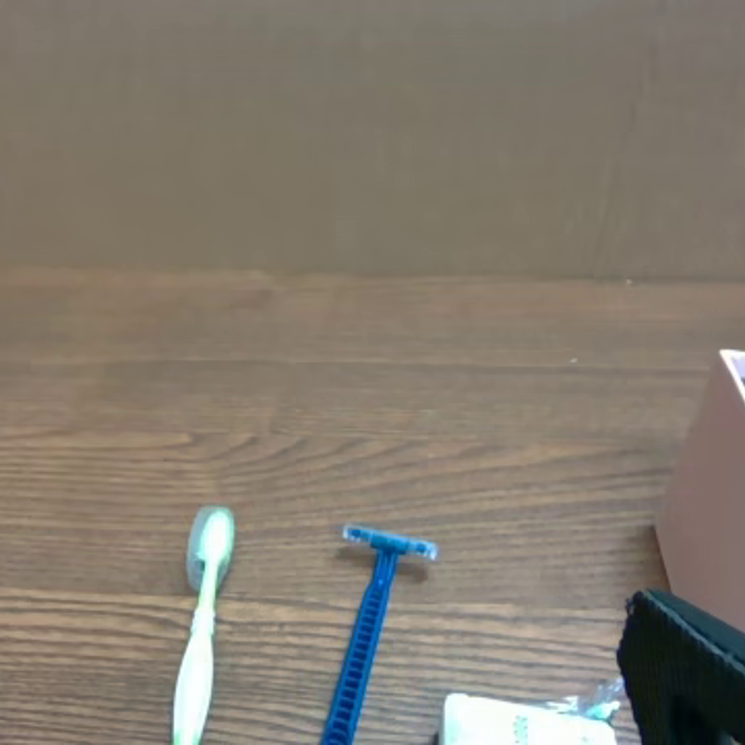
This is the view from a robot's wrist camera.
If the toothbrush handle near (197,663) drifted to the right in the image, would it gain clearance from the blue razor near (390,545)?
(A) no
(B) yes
A
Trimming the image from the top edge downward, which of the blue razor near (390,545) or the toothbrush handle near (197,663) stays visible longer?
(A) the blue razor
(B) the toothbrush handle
B
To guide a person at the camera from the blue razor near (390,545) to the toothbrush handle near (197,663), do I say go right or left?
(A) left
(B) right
A
